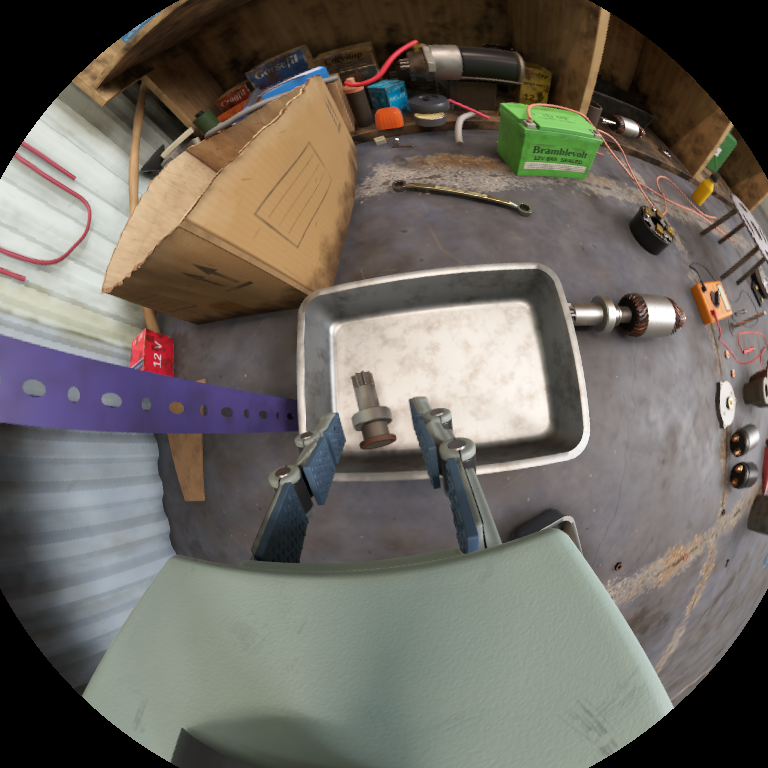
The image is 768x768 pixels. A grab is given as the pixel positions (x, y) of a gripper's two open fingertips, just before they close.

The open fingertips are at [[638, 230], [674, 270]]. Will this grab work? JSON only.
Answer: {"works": false, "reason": "finger_hits_object"}

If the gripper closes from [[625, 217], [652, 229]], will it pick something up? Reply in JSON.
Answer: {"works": true}

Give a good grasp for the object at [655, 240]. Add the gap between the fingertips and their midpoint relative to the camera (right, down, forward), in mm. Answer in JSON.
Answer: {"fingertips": [[630, 212], [662, 256]], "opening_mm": 86, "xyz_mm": [410, -235, 209]}

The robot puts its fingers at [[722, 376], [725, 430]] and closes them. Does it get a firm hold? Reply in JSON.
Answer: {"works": true}

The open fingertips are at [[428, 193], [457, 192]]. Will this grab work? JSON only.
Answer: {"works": false, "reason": "too_narrow"}

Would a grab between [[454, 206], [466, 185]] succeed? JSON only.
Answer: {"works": true}

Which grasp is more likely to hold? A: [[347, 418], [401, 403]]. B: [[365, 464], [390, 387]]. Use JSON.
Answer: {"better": "A", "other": "blocked"}

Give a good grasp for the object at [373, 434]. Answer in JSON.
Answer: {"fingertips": [[350, 434], [406, 418]]}

